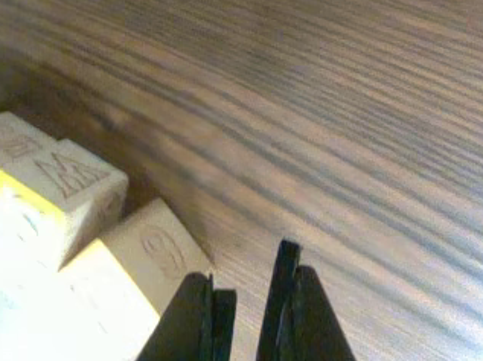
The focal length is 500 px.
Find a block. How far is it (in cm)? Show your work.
Pixel: (58, 189)
Opposite edges: (30, 254), (80, 146)
Span in pixels = sqrt((80 - 30)^2 + (254 - 146)^2) = 119 px
True span ≈ 3.8 cm
Depth = focal length * true span / span in pixels = 500 * 3.8 / 119 = 16.0 cm
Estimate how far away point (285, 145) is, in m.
0.13
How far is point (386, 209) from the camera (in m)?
0.12
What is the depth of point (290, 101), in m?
0.13
